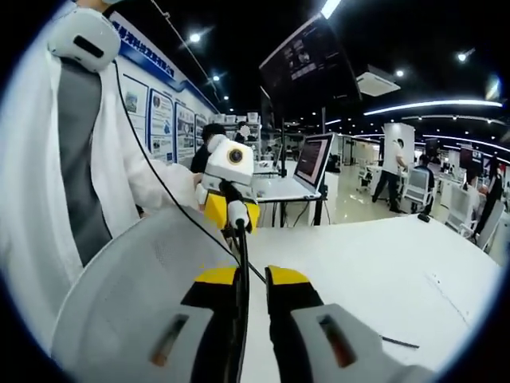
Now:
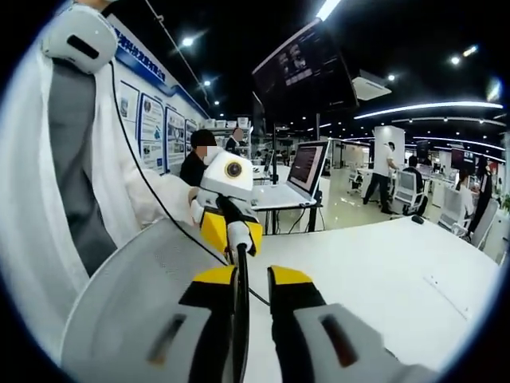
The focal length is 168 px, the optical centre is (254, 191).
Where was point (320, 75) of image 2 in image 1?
[324, 69]
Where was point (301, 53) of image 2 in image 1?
[305, 47]
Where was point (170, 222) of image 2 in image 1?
[176, 208]
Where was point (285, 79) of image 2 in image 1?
[291, 73]
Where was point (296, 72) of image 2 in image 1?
[301, 66]
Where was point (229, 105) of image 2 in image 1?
[239, 100]
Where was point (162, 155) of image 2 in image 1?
[172, 150]
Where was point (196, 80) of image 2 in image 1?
[205, 76]
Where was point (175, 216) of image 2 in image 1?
[181, 201]
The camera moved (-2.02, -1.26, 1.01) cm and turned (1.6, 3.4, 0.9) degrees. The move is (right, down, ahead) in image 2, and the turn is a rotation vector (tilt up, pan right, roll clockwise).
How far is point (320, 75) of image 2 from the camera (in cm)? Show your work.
Same point in image 1: (324, 69)
Lens distortion: too large to triangulate
Estimated depth ≈ 46.1 cm
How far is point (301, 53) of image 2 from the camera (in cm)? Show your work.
Same point in image 1: (305, 47)
Lens distortion: too large to triangulate
Estimated depth ≈ 46.5 cm
